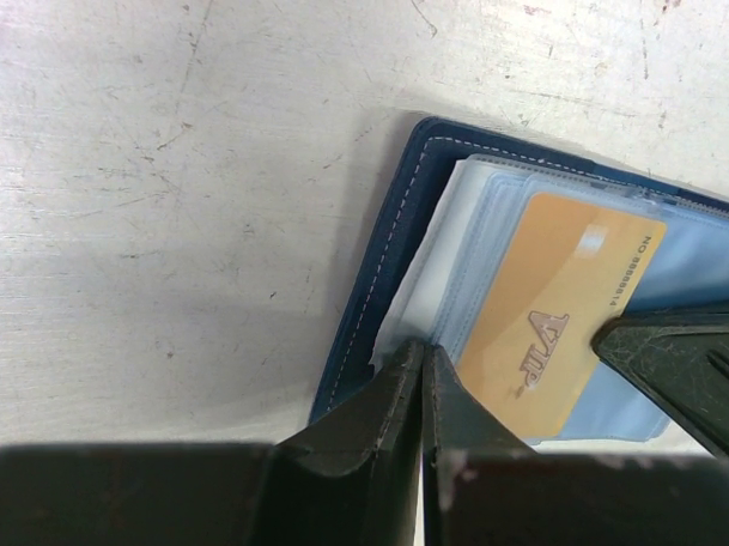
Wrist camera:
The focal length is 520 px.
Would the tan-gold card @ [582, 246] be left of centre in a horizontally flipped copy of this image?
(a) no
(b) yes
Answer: b
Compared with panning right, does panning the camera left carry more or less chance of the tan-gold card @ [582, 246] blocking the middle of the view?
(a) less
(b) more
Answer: a
